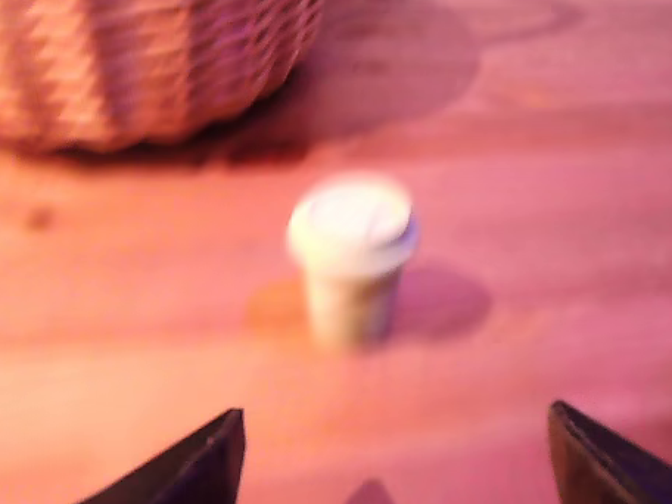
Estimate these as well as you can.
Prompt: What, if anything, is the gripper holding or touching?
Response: Nothing

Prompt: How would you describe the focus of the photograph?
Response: The photograph is blurry, with little fine detail visible.

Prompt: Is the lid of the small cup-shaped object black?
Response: No, the lid of the small cup-shaped object is white or cream rather than black.

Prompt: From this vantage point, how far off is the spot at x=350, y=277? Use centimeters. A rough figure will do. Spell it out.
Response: Eighteen centimetres

